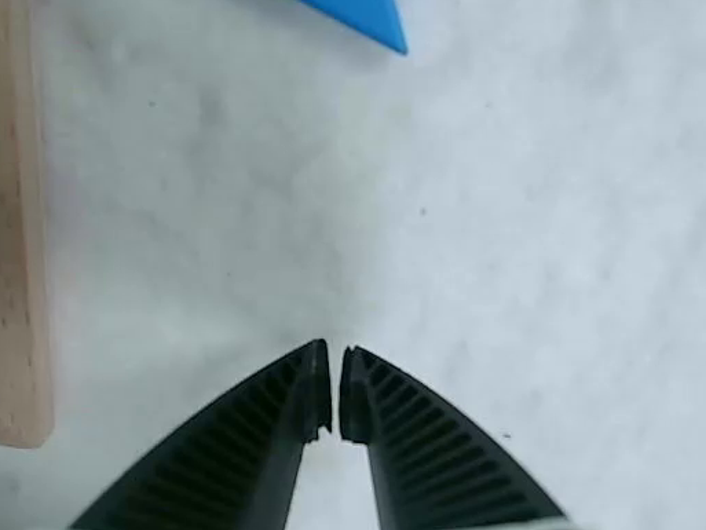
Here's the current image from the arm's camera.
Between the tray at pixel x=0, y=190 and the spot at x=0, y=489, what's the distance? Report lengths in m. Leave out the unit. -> 0.079
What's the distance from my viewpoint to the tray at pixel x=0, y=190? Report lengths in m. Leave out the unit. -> 0.113
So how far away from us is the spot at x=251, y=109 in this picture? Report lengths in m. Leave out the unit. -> 0.114
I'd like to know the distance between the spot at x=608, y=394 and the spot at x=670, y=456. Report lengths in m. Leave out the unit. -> 0.023
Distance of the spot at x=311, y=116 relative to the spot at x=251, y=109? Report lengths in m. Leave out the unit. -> 0.011
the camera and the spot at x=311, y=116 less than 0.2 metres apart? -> Yes.
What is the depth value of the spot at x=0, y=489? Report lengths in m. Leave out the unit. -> 0.148
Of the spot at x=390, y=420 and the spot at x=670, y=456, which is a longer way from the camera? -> spot at x=670, y=456
